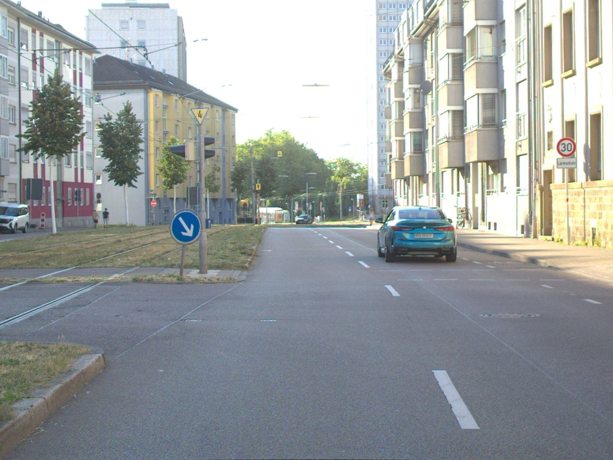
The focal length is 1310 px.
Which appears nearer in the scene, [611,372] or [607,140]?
[611,372]

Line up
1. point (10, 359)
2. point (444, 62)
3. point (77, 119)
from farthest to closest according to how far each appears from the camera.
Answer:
point (444, 62)
point (77, 119)
point (10, 359)

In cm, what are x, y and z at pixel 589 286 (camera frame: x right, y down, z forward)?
(515, 102, 2388)

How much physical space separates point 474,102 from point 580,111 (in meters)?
22.0

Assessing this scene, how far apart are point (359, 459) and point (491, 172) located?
2034 inches

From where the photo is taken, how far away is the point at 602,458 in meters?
7.95

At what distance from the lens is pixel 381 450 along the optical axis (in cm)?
803

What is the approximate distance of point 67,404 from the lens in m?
9.44

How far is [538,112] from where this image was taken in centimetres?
4690

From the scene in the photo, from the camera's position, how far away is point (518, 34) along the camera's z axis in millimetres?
51182

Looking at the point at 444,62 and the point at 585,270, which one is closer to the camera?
the point at 585,270

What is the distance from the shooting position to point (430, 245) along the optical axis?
1269 inches

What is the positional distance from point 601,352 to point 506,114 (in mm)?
41070

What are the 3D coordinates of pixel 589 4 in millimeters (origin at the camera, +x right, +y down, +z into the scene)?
(8491, -6710, 39433)

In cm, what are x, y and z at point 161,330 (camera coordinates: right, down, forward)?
(-166, 114, 1500)

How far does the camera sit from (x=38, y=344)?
1316 cm

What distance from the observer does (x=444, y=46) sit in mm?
77318

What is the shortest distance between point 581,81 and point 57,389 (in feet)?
109

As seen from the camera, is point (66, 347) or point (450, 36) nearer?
point (66, 347)

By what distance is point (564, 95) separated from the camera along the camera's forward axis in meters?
43.5

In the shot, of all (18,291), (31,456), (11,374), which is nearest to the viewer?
(31,456)

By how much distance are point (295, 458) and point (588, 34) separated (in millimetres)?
33698

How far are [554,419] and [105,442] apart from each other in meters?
3.21
